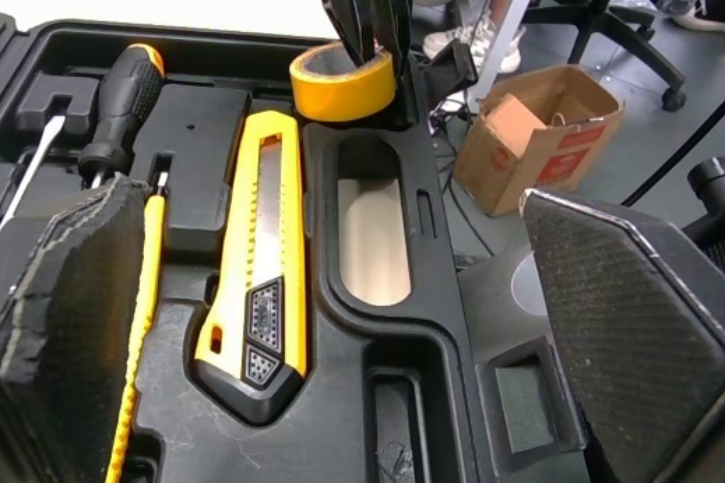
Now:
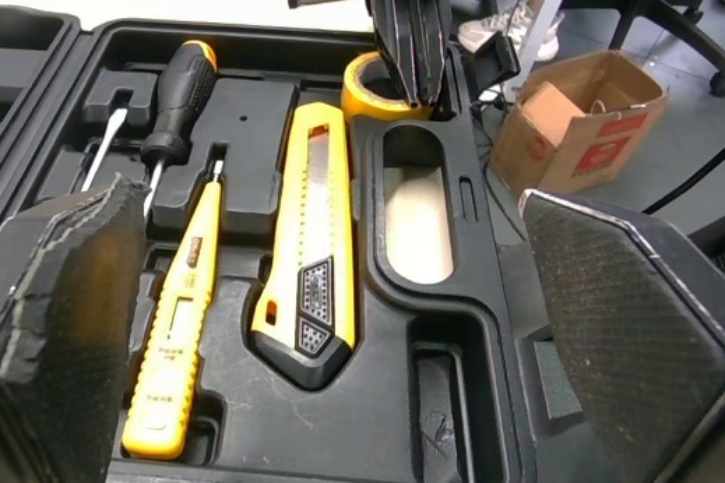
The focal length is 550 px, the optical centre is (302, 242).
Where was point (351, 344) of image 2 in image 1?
[302, 372]
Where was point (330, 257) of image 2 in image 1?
[280, 277]
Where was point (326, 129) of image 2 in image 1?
[278, 138]
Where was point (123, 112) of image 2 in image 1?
[60, 119]
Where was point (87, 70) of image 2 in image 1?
[21, 74]
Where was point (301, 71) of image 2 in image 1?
[254, 78]
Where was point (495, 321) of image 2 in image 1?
[454, 346]
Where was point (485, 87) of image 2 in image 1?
[444, 95]
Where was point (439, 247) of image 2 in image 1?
[395, 266]
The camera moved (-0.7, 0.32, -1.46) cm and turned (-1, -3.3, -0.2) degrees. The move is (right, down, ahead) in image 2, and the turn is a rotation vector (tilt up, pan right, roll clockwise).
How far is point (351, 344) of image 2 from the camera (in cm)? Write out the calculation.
In image 1: (302, 372)
Lens distortion: small
Corrected for the turn = (302, 372) rotated by (1, 3.3, 0.2) degrees = (333, 362)
Parallax in x = 333 - 351 = -18 px
Pixels from centre = 333 - 302 = 31 px
Depth = (focal length * move right - pixels from centre * move ahead) / parallax = (550 * (-0.7) - 31 * (-1.46)) / (-18) = (-385 - (-45.26)) / (-18) = -339.74 / (-18) = 18.9 cm
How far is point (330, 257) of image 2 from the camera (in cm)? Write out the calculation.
In image 1: (280, 277)
Lens distortion: small
Corrected for the turn = (280, 277) rotated by (1, 3.3, 0.2) degrees = (312, 267)
Parallax in x = 312 - 330 = -18 px
Pixels from centre = 312 - 302 = 10 px
Depth = (focal length * move right - pixels from centre * move ahead) / parallax = (550 * (-0.7) - 10 * (-1.46)) / (-18) = (-385 - (-14.6)) / (-18) = -370.4 / (-18) = 20.6 cm
